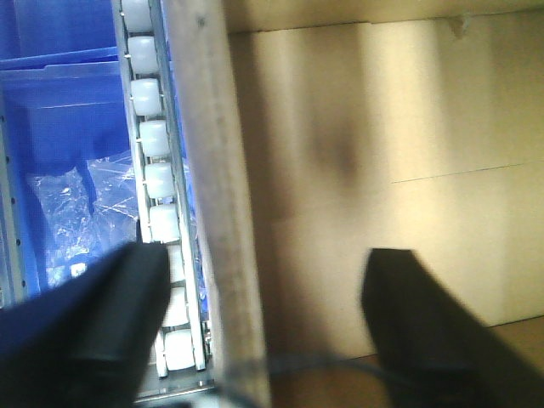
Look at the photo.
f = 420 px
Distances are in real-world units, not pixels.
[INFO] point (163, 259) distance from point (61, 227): 829 millimeters
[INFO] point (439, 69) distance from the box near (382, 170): 93 millimeters
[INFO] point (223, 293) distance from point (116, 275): 28 millimeters
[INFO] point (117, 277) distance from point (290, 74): 247 millimeters
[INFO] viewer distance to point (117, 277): 96 millimeters
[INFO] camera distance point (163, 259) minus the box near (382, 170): -219 millimeters
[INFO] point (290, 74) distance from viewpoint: 313 millimeters
